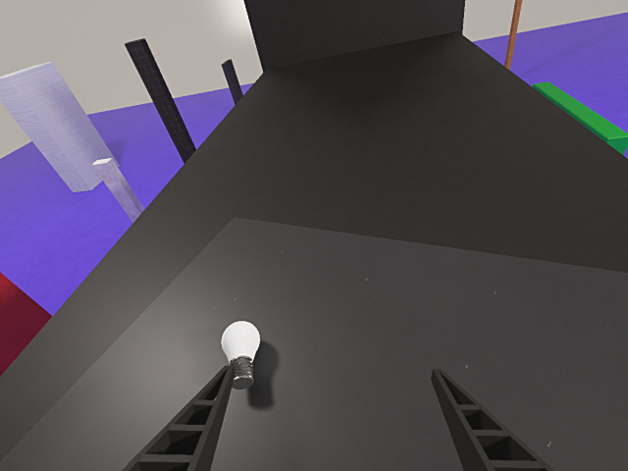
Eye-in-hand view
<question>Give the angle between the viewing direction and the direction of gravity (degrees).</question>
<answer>51 deg</answer>
